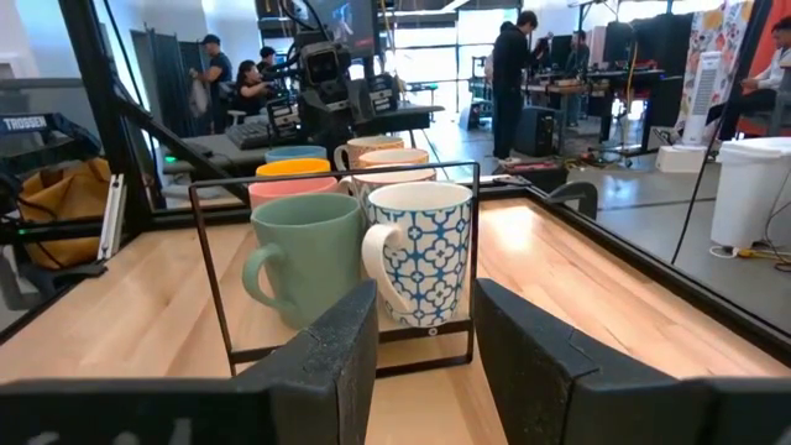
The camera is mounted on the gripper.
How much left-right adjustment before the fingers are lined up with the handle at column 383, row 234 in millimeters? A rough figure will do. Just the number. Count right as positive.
-16
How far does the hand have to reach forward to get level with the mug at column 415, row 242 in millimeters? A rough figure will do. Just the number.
180
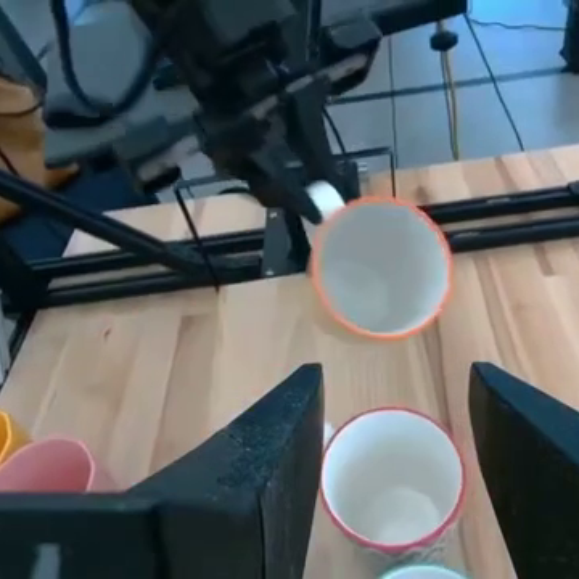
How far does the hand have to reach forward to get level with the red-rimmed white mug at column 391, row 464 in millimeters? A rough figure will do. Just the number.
178
